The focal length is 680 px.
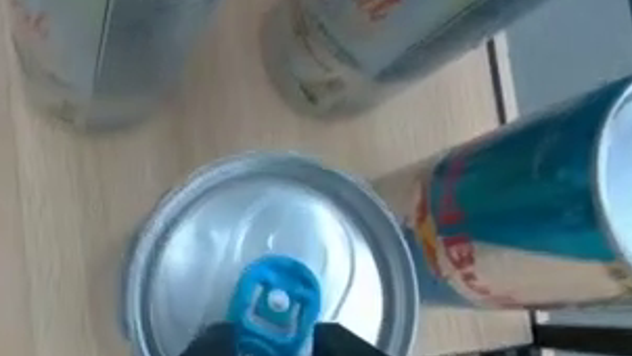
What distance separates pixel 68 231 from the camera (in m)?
0.229

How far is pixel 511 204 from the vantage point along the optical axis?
165 millimetres

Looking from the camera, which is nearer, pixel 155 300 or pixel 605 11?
pixel 155 300

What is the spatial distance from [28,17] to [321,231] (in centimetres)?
9.3

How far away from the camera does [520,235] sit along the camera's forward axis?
163 millimetres

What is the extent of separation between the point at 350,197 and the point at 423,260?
0.093 meters

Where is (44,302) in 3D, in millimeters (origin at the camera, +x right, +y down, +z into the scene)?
(-94, 43, 222)

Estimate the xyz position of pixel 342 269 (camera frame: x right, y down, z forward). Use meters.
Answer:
(0.004, 0.016, 0.119)

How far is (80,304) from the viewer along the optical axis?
0.741 ft

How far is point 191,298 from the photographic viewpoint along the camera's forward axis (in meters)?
0.111

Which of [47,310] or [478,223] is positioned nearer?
[478,223]

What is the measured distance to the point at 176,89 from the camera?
0.251m

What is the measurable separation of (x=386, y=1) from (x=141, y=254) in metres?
0.106

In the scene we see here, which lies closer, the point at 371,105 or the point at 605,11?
the point at 371,105

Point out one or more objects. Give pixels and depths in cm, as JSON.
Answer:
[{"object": "blue can", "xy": [273, 304], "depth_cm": 11.0}]

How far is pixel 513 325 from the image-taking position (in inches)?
11.23

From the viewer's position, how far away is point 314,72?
9.33 inches
